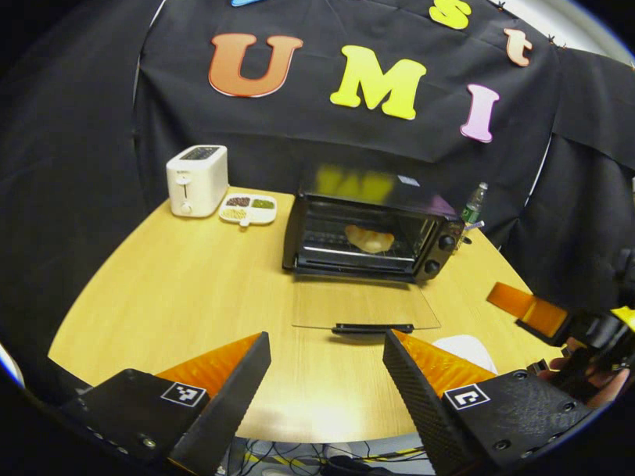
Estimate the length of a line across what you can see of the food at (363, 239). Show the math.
Physical span ≈ 9.4 cm
Edge pixels: (346, 235), (391, 246)
Apparent span = √((391 − 346)² + (246 − 235)²) = 46 px
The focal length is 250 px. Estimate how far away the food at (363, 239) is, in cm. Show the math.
Depth = focal length × physical span / apparent span = 250 × 9.4 / 46 = 51.1 cm
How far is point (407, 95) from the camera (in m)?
0.775
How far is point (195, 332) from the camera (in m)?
0.301
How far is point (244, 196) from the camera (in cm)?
66.1
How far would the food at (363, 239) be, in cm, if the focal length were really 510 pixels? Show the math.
Depth = focal length × physical span / apparent span = 510 × 9.4 / 46 = 104.2 cm
